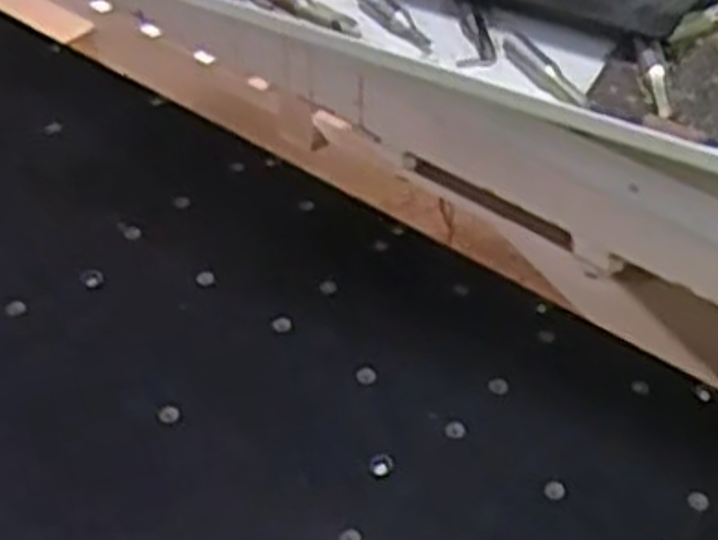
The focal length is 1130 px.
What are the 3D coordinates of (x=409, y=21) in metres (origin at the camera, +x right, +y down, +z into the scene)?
(0.027, -0.131, 0.596)

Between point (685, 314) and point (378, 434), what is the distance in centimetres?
62.1

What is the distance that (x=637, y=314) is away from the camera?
120.6cm

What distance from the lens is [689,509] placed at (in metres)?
0.64

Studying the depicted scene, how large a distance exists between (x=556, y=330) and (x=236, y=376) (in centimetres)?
21.0

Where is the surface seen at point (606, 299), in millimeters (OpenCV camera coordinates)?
(264, 32, 1189)

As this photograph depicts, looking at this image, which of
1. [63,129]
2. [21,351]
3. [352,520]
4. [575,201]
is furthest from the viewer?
[575,201]

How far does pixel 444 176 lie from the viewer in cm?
122.1

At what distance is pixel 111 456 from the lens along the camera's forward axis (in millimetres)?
698

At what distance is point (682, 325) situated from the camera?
121.0cm

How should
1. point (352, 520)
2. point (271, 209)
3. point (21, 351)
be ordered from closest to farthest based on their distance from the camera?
point (352, 520) < point (21, 351) < point (271, 209)

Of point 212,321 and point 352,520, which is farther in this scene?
point 212,321

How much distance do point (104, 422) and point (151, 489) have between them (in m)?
0.06

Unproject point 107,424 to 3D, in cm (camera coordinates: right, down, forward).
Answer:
(-15.1, 9.4, 71.3)

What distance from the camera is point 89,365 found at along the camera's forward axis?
2.450 ft

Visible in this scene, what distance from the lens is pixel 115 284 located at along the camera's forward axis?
31.65 inches

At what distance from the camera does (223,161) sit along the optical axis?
89.5cm

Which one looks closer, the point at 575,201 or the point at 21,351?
the point at 21,351

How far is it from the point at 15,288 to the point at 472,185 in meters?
0.54

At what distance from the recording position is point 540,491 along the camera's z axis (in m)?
0.65

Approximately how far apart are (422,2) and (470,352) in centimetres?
23.0

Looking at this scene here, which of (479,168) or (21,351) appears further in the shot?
(479,168)

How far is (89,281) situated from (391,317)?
21.3 cm
